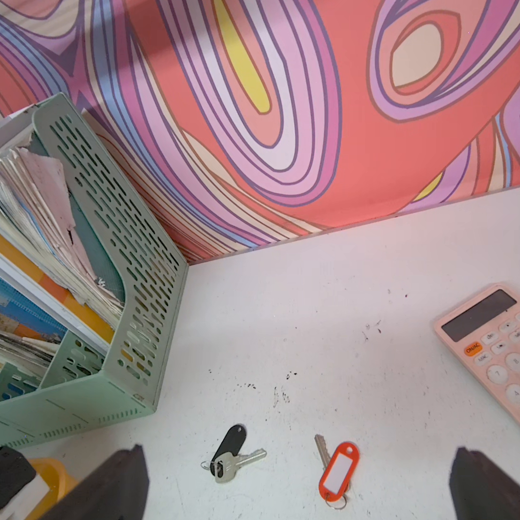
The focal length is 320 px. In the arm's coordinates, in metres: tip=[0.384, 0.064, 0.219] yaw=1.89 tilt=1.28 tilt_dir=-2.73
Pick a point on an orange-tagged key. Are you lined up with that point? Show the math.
Orange-tagged key: pixel (337, 472)
Where the gripper would land if lowered straight down: below the image
Error right in the image ≈ -0.032 m
Error up in the image ≈ 0.065 m
Image right, in the arm's axes = (cos(yaw), sin(yaw)) = (cos(1.89), sin(1.89)) = (-0.314, 0.949)
Image up, in the arm's axes = (-sin(yaw), cos(yaw)) = (-0.949, -0.314)
Move = error right × image right + error up × image up = -0.032 × (-0.314, 0.949) + 0.065 × (-0.949, -0.314) = (-0.052, -0.051) m
Target = tip + move = (0.384, 0.064) + (-0.052, -0.051) = (0.332, 0.013) m
Distance to move = √((-0.052)² + (-0.051)²) = 0.073 m
Lined up (within 0.02 m)? 0.073 ≥ 0.02, so no
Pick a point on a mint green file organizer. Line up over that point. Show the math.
Mint green file organizer: pixel (128, 278)
Where the gripper would land if lowered straight down: below the image
Error right in the image ≈ -0.270 m
Error up in the image ≈ 0.268 m
Image right, in the arm's axes = (cos(yaw), sin(yaw)) = (cos(1.89), sin(1.89)) = (-0.314, 0.949)
Image up, in the arm's axes = (-sin(yaw), cos(yaw)) = (-0.949, -0.314)
Move = error right × image right + error up × image up = -0.270 × (-0.314, 0.949) + 0.268 × (-0.949, -0.314) = (-0.170, -0.340) m
Target = tip + move = (0.384, 0.064) + (-0.170, -0.340) = (0.214, -0.276) m
Distance to move = √((-0.170)² + (-0.340)²) = 0.380 m
Lined up before the move (within 0.02 m)? 0.380 ≥ 0.02, so no
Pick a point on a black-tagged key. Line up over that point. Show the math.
Black-tagged key: pixel (231, 446)
Where the gripper would land if lowered straight down: below the image
Error right in the image ≈ -0.141 m
Error up in the image ≈ 0.098 m
Image right, in the arm's axes = (cos(yaw), sin(yaw)) = (cos(1.89), sin(1.89)) = (-0.314, 0.949)
Image up, in the arm's axes = (-sin(yaw), cos(yaw)) = (-0.949, -0.314)
Move = error right × image right + error up × image up = -0.141 × (-0.314, 0.949) + 0.098 × (-0.949, -0.314) = (-0.049, -0.165) m
Target = tip + move = (0.384, 0.064) + (-0.049, -0.165) = (0.335, -0.101) m
Distance to move = √((-0.049)² + (-0.165)²) = 0.172 m
Lined up before the move (within 0.02 m)? 0.172 ≥ 0.02, so no
